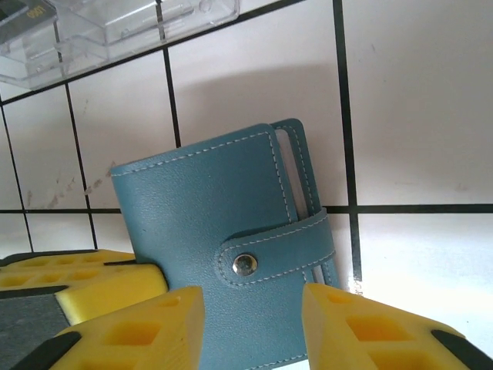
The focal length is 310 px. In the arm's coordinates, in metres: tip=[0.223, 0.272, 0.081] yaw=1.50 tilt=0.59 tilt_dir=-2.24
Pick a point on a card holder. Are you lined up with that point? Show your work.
Card holder: at (204, 208)
Spot straight below the gripper: (292, 263)
Gap right in the image ≈ -0.032 m
Gap up in the image ≈ 0.023 m
Image right, in the arm's axes = (cos(yaw), sin(yaw)) = (cos(1.50), sin(1.50)) = (0.071, 0.997)
Image up, in the arm's axes = (-sin(yaw), cos(yaw)) = (-0.997, 0.071)
Move = gap right · image right + gap up · image up = -0.032 · (0.071, 0.997) + 0.023 · (-0.997, 0.071) = (-0.025, -0.030) m
Goal = tip + move = (0.223, 0.272) + (-0.025, -0.030) = (0.198, 0.242) m
Length of the move = √((-0.025)² + (-0.030)²) = 0.039 m
Lined up (within 0.02 m)? 0.039 ≥ 0.02, so no
